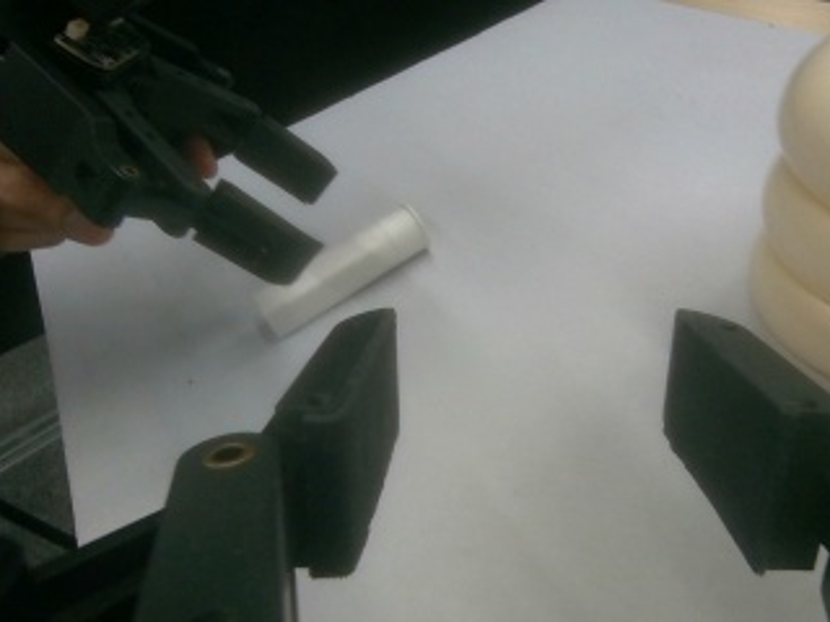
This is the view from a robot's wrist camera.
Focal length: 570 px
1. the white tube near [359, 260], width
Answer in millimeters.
24mm
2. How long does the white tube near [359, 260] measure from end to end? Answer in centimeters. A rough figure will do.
9cm
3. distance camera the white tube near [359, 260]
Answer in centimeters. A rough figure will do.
28cm
